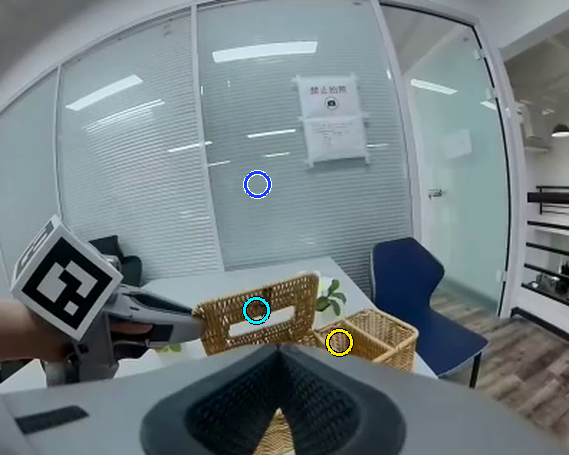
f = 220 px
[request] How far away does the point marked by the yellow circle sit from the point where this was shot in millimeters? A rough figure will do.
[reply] 367 millimetres
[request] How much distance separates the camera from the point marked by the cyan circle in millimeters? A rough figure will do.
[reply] 278 millimetres
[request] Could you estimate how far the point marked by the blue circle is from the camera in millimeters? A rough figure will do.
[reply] 1105 millimetres
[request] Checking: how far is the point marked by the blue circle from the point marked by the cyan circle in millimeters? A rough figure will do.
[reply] 898 millimetres
